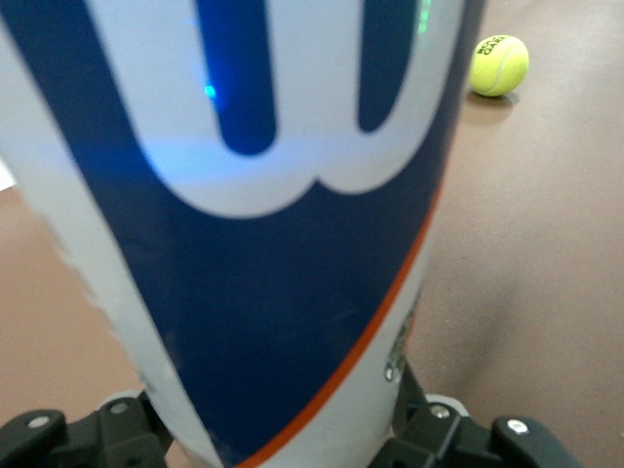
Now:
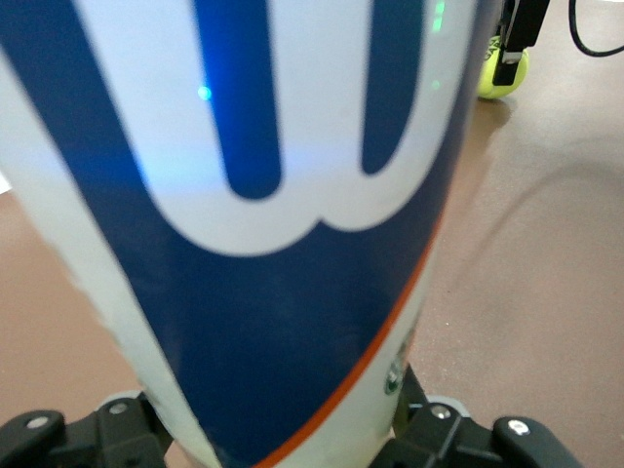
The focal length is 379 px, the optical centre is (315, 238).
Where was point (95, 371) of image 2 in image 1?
[95, 370]
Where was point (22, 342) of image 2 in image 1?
[23, 341]
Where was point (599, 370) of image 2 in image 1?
[599, 368]
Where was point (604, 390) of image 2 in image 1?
[605, 387]
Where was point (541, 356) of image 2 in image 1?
[541, 353]
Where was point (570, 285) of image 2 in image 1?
[571, 282]
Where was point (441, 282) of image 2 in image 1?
[441, 280]
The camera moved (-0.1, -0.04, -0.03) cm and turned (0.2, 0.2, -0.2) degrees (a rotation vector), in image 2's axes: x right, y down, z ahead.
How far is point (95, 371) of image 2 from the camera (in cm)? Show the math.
In image 1: (95, 370)
Lens distortion: small
Without the rotation = (95, 370) rotated by (-0.2, -0.2, 0.2) degrees = (92, 371)
Parallax in x = 92 - 95 = -3 px, too small to triangulate
Depth by eye ≈ 20.8 cm
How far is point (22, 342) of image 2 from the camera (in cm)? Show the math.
In image 1: (23, 341)
Lens distortion: small
Without the rotation = (23, 341) rotated by (-0.2, -0.2, 0.2) degrees = (20, 342)
Parallax in x = 20 - 22 = -2 px, too small to triangulate
Depth by eye ≈ 22.4 cm
